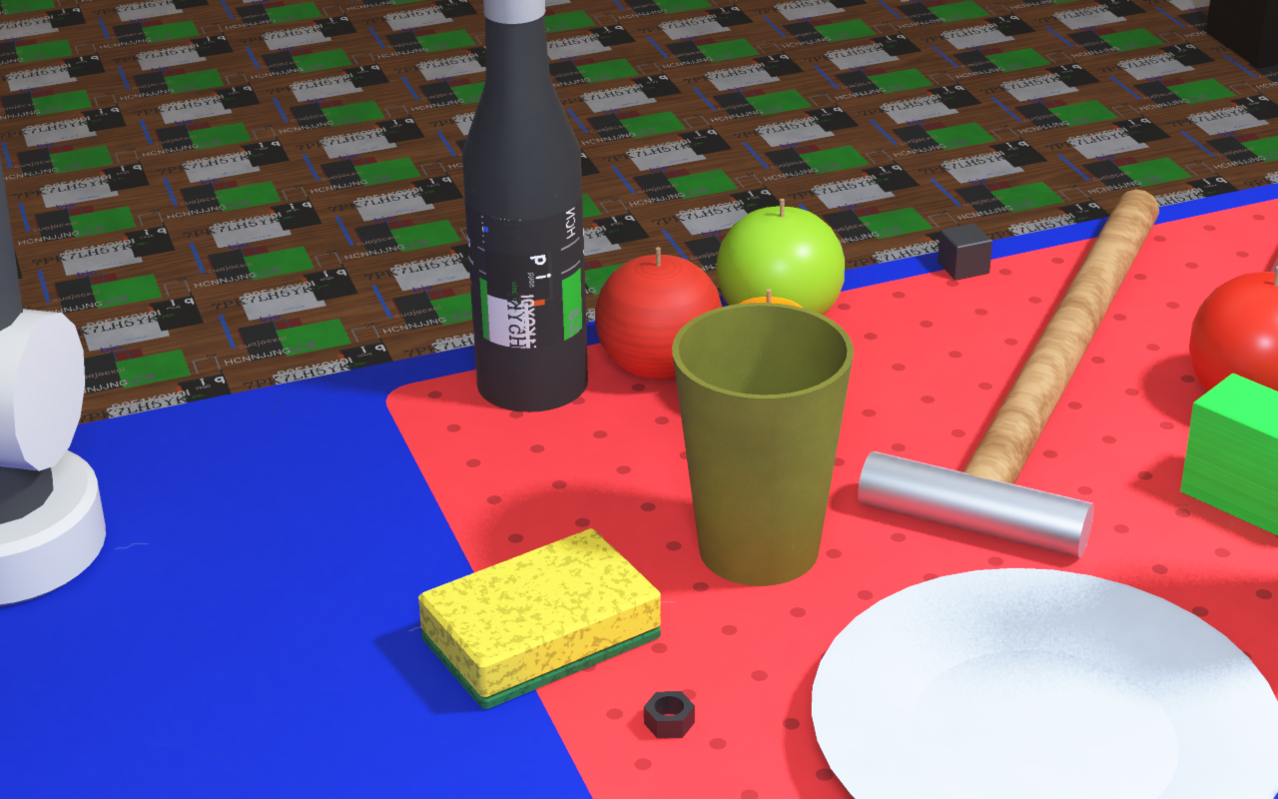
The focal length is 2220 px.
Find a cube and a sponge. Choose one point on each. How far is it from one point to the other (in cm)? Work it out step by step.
Cube: pixel (964, 252), depth ≈ 127.0 cm
Sponge: pixel (539, 617), depth ≈ 98.5 cm
Difference across the image ≈ 29.3 cm
Depth difference = 127.0 - 98.5 = 28.5 cm
Distance = sqrt(difference across the image^2 + depth difference^2) = sqrt(29.3^2 + 28.5^2) = 40.9 cm
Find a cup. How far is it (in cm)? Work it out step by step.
Pixel: (761, 438)
Edge pixels: (724, 578), (770, 302)
Apparent span = sqrt((770 - 724)^2 + (578 - 302)^2) = 280 px
Physical span ≈ 13.1 cm
Depth = focal length * physical span / apparent span = 2220 * 13.1 / 280 = 103.9 cm
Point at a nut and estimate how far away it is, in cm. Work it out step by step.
Pixel: (669, 706)
Edge pixels: (644, 714), (694, 714)
Apparent span = 694 - 644 = 50 px
Physical span ≈ 2.1 cm
Depth = focal length * physical span / apparent span = 2220 * 2.1 / 50 = 93.2 cm
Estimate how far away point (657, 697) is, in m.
0.96
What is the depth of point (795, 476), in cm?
100.5
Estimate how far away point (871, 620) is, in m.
1.00
